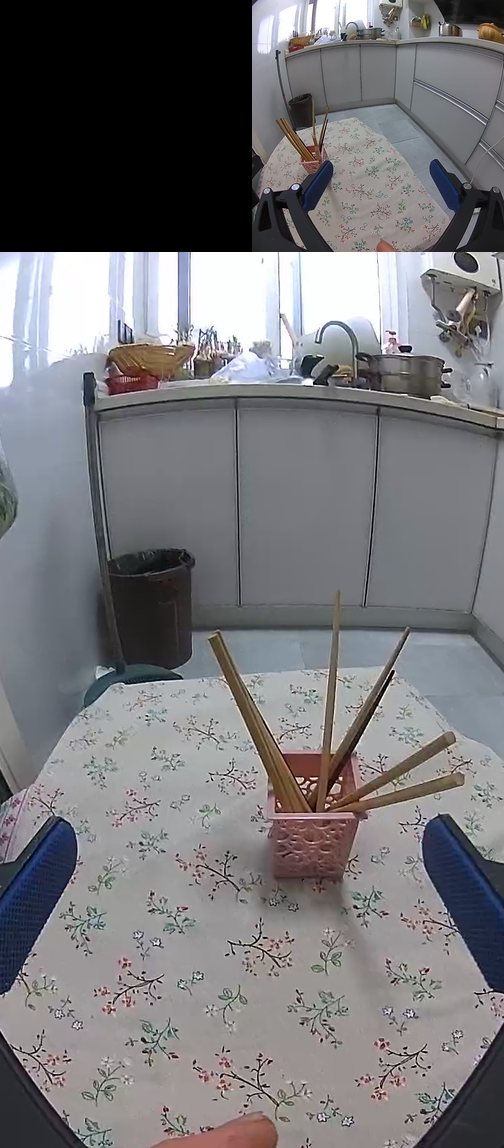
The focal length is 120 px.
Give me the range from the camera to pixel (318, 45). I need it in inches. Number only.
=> 34.0
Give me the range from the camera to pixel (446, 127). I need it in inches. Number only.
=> 27.7
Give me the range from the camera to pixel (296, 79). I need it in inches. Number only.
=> 38.3
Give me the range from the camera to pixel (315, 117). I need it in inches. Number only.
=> 49.0
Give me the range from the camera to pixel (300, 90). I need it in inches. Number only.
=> 41.6
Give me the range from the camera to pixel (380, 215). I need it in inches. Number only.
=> 10.0
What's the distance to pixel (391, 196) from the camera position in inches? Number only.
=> 11.9
